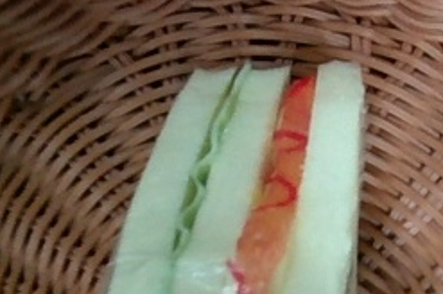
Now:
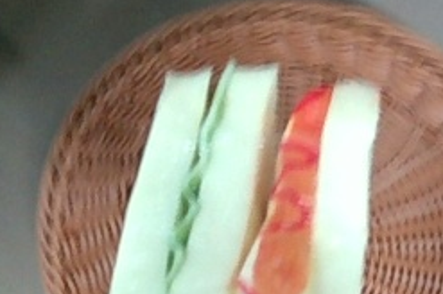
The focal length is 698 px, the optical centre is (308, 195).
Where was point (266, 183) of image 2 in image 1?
moved
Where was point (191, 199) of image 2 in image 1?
moved
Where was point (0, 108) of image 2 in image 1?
out of view
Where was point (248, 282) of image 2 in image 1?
moved
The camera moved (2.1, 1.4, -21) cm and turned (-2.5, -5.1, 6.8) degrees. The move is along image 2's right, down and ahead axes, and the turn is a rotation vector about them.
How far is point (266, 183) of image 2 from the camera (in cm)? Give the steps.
Match in image 1: it moved, so can't triangulate
Depth ≈ 13.8 cm
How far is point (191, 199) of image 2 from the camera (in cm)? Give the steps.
Match in image 1: it moved, so can't triangulate
Depth ≈ 13.5 cm
